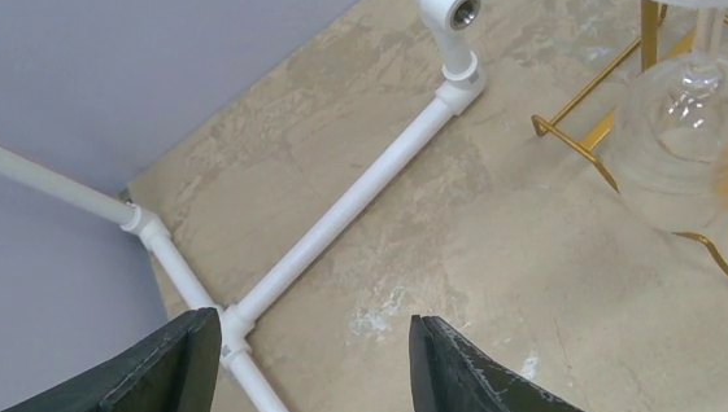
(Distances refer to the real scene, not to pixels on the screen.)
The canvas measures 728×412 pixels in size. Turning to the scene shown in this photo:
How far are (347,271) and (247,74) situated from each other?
0.290 metres

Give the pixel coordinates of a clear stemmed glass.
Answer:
[691, 121]

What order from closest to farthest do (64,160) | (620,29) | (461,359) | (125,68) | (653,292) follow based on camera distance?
1. (461,359)
2. (653,292)
3. (620,29)
4. (125,68)
5. (64,160)

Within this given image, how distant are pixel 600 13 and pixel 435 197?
0.771 ft

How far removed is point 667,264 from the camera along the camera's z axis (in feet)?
1.487

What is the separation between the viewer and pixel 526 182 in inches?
20.53

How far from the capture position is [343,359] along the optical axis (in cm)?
53.4

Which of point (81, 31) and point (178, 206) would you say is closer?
point (81, 31)

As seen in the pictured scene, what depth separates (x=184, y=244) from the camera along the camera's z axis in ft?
2.167

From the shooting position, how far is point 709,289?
0.437m

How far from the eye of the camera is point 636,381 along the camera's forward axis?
435 mm

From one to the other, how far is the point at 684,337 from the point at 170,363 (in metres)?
0.441

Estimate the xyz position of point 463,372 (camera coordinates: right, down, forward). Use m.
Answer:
(0.017, 0.029, 0.095)

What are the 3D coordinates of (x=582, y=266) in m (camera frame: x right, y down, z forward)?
(0.184, 0.052, 0.478)

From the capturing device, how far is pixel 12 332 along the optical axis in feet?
1.565

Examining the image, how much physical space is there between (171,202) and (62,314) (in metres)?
0.199

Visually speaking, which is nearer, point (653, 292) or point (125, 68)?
point (653, 292)

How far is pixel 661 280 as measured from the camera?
45.2cm
